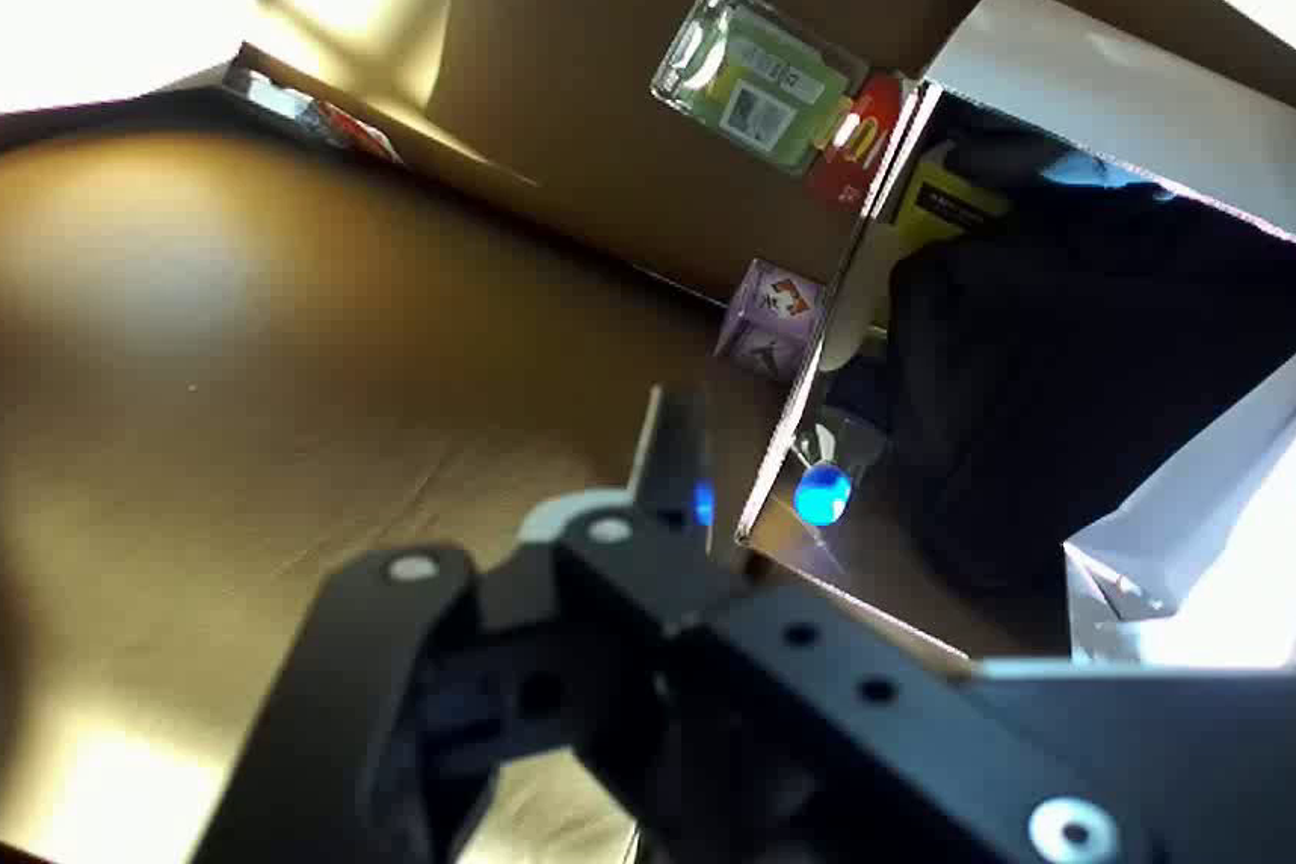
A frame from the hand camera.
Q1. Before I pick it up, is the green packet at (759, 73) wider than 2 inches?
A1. Yes.

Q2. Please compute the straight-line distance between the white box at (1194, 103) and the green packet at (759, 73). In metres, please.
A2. 0.284 metres.

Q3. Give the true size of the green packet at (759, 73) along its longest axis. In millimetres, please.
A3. 125 millimetres.

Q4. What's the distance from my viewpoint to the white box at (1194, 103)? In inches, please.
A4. 25.6 inches.

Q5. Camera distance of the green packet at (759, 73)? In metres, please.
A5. 0.756 metres.

